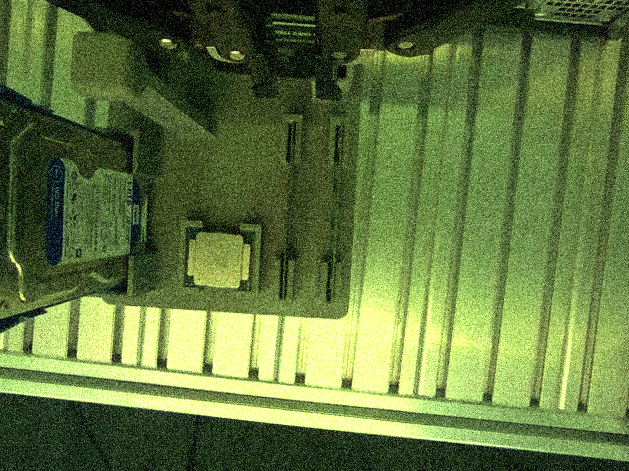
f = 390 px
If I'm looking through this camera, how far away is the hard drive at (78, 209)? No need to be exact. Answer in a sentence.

It's 9 in away.

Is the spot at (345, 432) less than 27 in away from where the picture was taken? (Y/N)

N

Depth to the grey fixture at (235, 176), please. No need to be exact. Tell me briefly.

12 in.

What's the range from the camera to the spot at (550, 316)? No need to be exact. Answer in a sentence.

That's 13 in.

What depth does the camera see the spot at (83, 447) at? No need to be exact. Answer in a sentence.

Its depth is about 49 in.

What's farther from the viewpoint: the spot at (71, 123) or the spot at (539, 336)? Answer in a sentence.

It's the spot at (539, 336).

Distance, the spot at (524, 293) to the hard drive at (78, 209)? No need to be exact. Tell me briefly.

Estimated: 13 in.

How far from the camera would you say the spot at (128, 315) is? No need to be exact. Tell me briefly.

About 13 in from the camera.

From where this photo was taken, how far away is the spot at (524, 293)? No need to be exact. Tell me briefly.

Somewhere near 13 in.

